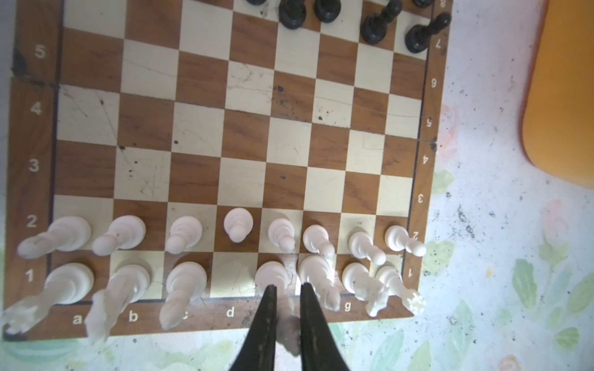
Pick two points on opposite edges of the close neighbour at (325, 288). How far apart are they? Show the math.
Physical size ~ 3.3 cm
Edges: (305, 258), (339, 308)
Size in the image = sqrt((339 - 305)**2 + (308 - 258)**2) = 60 px
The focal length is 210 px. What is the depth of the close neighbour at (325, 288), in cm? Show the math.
Distance = focal length * physical size / size in the image = 210 * 3.3 / 60 = 11.6 cm
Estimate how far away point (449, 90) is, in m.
0.17
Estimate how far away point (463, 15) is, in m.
0.17
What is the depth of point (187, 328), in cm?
12.0
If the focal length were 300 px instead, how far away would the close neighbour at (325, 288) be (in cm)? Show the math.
Distance = focal length * physical size / size in the image = 300 * 3.3 / 60 = 16.5 cm
